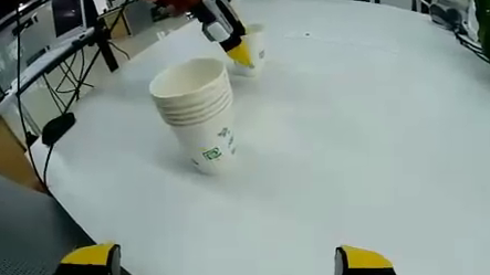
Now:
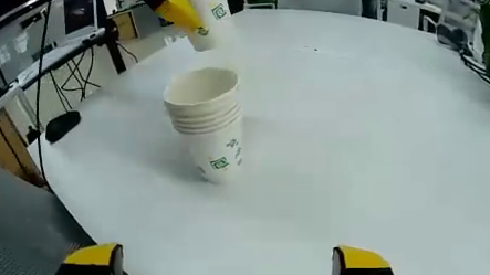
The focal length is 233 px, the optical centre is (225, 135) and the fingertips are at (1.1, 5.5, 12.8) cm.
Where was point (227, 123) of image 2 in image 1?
[215, 112]
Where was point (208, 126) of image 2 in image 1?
[197, 117]
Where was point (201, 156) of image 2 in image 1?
[194, 148]
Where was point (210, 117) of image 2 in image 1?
[198, 108]
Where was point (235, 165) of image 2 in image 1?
[228, 154]
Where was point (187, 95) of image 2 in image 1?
[173, 87]
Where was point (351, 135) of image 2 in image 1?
[348, 120]
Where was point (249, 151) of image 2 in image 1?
[244, 141]
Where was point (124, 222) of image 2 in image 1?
[123, 218]
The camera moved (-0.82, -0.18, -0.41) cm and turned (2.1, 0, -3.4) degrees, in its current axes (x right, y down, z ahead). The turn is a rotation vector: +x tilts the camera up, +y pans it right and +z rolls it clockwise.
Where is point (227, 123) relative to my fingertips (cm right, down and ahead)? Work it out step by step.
Same point in image 1: (215, 112)
Lens distortion: too large to triangulate
Estimated depth ≈ 21.3 cm
Right of the camera = (x − centre x) × depth ÷ focal length = (227 − 225) × 21.3 ÷ 233 = 0.2 cm
Down from the camera = (y − centre y) × depth ÷ focal length = (123 − 135) × 21.3 ÷ 233 = -1.1 cm
Offset = (right, down, depth) − fingertips = (0.2, -1.1, 21.3) − (1.1, 5.5, 12.8) = (-0.9, -6.6, 8.5) cm
Between the fingers? no
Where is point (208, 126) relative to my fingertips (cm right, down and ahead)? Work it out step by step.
Same point in image 1: (197, 117)
Lens distortion: small
Corrected for the turn = (197, 117) rotated by (-2.1, 0, 3.4) degrees = (198, 124)
Shift in x = 198 − 208 = -10 px
Pixels from centre = 198 − 225 = -27 px
Depth = (focal length × move right − pixels from centre × move ahead) ÷ shift = (233 × (-0.82) − (-27) × (-0.41)) ÷ (-10) = (-191.06 − 11.07) ÷ (-10) = -202.13 ÷ (-10) = 20.2 cm
Right of the camera = (x − centre x) × depth ÷ focal length = (208 − 225) × 20.2 ÷ 233 = -1.5 cm
Down from the camera = (y − centre y) × depth ÷ focal length = (126 − 135) × 20.2 ÷ 233 = -0.8 cm
Offset = (right, down, depth) − fingertips = (-1.5, -0.8, 20.2) − (1.1, 5.5, 12.8) = (-2.6, -6.3, 7.4) cm
Between the fingers? no
